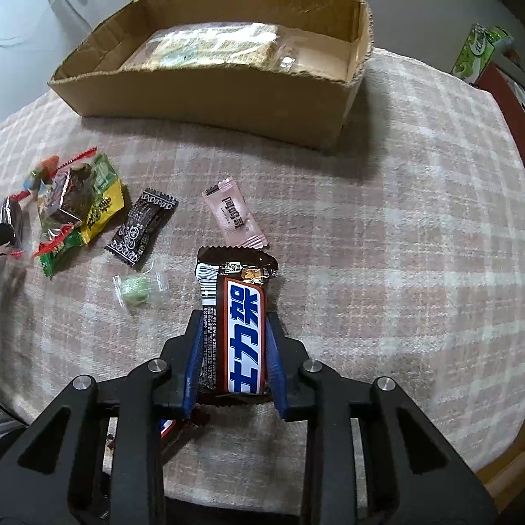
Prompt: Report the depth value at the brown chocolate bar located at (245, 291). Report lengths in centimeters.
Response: Maybe 10.9 centimeters.

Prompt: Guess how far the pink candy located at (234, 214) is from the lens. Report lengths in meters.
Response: Close to 0.140 meters.

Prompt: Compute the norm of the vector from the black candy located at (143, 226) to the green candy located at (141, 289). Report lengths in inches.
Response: Straight line: 1.5 inches.

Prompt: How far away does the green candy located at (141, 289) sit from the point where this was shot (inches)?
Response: I'd say 5.5 inches.

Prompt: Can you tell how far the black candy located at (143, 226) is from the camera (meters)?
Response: It's about 0.144 meters away.

